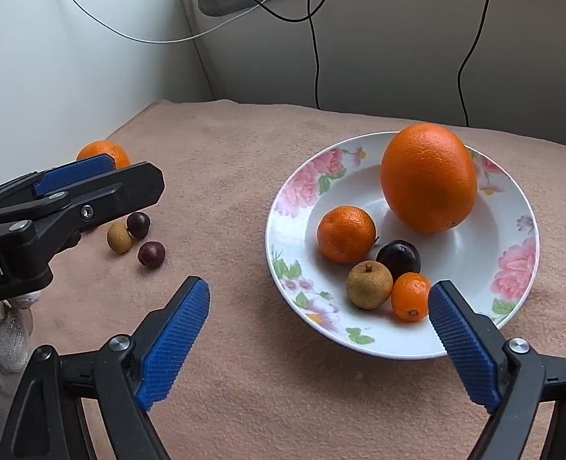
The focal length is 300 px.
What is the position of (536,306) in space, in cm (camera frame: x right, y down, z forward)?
(15.9, 5.5, 13.8)

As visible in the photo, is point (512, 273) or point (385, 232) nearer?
point (512, 273)

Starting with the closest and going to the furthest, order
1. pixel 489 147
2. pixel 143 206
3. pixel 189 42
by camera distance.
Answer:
pixel 143 206 → pixel 489 147 → pixel 189 42

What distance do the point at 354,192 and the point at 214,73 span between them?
18.71 inches

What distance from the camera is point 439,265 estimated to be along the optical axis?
0.582 ft

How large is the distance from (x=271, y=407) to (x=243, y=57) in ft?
1.75

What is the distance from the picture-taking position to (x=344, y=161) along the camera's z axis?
0.23 meters

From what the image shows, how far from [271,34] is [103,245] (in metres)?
0.40

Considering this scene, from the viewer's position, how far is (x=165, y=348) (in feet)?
0.26

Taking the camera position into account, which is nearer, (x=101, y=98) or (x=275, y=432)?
(x=275, y=432)

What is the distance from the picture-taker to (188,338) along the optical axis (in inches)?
3.78

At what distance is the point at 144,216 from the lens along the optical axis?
26.6cm

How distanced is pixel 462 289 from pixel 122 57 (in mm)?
549

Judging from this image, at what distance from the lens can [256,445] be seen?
0.449 ft

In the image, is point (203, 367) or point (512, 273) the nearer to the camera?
point (512, 273)

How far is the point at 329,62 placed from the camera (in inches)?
16.05

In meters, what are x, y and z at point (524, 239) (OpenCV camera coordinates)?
(0.148, 0.010, 0.143)

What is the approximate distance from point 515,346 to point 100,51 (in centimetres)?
55.4

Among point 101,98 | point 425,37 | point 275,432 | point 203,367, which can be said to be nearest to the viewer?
point 275,432

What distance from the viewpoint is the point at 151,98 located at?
18.72 inches

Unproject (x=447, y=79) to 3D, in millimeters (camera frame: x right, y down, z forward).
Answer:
(227, -207, 335)

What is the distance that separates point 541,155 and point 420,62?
0.22 meters

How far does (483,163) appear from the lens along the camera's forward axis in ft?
0.61
